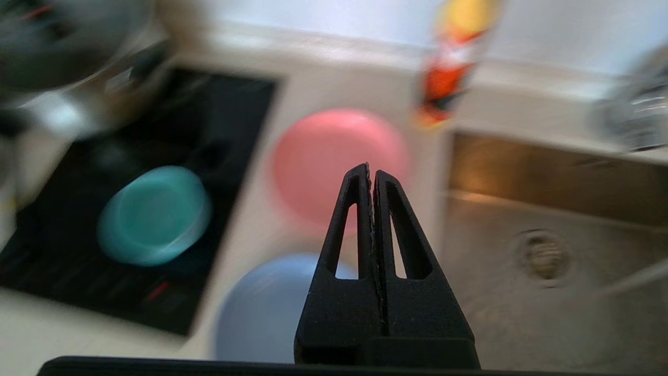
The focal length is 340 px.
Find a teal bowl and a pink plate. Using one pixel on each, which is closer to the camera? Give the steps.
Teal bowl: pixel (156, 214), depth: about 48.4 cm
Pink plate: pixel (342, 137), depth: about 54.0 cm
Comparison: 48.4 < 54.0
Closer: teal bowl
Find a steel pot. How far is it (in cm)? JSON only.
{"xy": [84, 48], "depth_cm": 52.2}
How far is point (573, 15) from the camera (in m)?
0.462
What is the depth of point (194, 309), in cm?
44.2
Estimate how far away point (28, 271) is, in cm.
46.6
